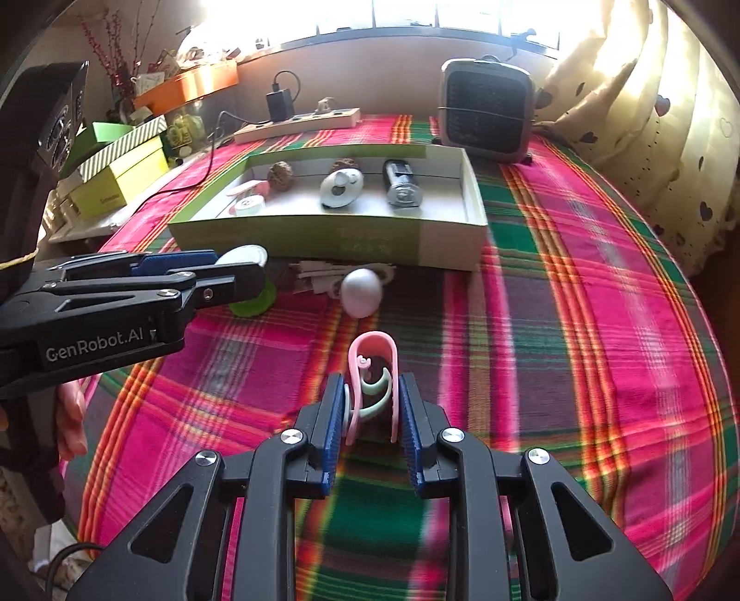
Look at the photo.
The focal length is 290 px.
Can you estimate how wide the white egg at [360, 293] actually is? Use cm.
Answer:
Looks like 2.2 cm.
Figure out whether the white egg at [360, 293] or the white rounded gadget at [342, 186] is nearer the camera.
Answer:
The white egg sits closer.
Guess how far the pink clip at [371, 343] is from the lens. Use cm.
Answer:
The camera is 12.5 cm from the pink clip at [371, 343].
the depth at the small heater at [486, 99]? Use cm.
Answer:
The small heater at [486, 99] sits about 24.0 cm away.
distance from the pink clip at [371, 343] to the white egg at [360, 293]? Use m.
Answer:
Looks like 0.030 m.
